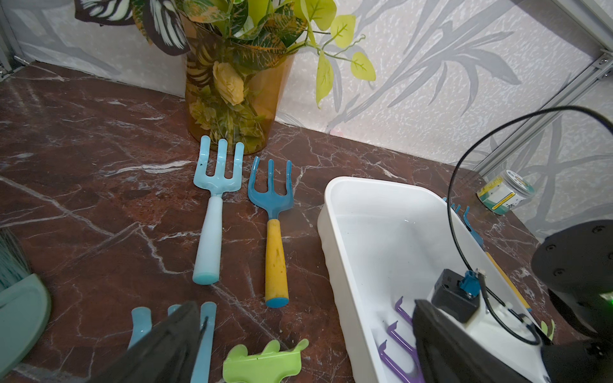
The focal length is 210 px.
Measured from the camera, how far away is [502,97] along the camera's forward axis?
592 mm

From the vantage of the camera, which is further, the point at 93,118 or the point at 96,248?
the point at 93,118

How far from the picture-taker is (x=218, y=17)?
0.186 m

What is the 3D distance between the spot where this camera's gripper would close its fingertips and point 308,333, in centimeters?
17.0

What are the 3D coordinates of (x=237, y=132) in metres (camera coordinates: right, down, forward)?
(-0.114, -0.089, 0.359)

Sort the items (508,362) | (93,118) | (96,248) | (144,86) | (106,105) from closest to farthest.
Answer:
1. (508,362)
2. (96,248)
3. (93,118)
4. (106,105)
5. (144,86)

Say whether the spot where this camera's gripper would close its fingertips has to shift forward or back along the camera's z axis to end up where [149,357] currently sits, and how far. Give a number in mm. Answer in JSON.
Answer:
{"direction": "back", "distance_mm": 29}

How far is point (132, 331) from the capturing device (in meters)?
0.187

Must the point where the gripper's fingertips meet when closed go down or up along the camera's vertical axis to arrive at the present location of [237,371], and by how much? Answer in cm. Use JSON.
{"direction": "down", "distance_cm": 9.9}

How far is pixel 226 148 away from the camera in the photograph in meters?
0.345

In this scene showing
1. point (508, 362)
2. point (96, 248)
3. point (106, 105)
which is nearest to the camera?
point (508, 362)

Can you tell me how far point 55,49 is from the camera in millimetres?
364

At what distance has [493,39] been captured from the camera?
0.483m

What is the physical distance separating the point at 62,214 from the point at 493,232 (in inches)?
30.29

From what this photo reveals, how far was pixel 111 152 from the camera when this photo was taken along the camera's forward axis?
0.291m

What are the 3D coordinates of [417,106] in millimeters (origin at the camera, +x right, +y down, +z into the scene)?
(295, -206, 568)

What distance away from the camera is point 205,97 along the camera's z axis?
1.046 ft

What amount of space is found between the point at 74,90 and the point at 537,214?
111.4 centimetres

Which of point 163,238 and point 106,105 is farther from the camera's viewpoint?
point 106,105

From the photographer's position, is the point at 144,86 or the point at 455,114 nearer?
the point at 144,86

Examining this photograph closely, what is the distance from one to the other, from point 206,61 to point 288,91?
9.40 inches

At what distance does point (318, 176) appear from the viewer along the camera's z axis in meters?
0.414

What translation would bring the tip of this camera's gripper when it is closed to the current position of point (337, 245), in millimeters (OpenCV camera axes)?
(36, 8, 146)

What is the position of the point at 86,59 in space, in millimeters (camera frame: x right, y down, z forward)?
(-390, -217, 381)

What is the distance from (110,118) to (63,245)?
7.99 inches

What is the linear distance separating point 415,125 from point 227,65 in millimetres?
525

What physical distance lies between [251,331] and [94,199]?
0.225 metres
